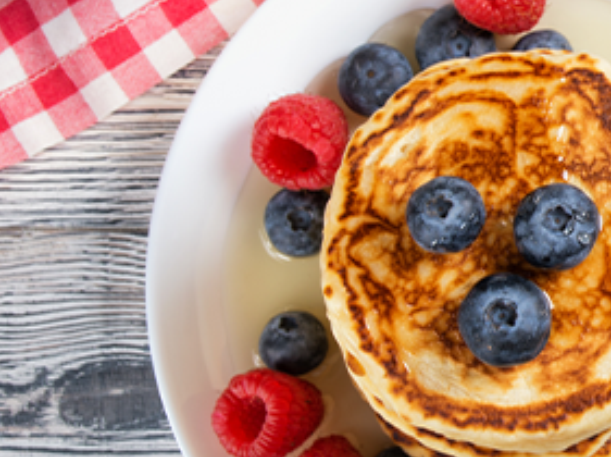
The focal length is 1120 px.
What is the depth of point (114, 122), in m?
0.29
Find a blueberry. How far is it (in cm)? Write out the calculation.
Location: (505, 320)
Edges: (490, 364), (520, 277)
Size in the image = sqrt((520 - 490)^2 + (364 - 277)^2) = 92 px
True size ≈ 1.8 cm
Depth = focal length * true size / size in the image = 1120 * 1.8 / 92 = 21.9 cm
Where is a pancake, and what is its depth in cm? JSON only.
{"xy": [588, 299], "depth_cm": 23.6}
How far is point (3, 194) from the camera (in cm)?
29.4
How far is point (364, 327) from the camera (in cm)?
23.8
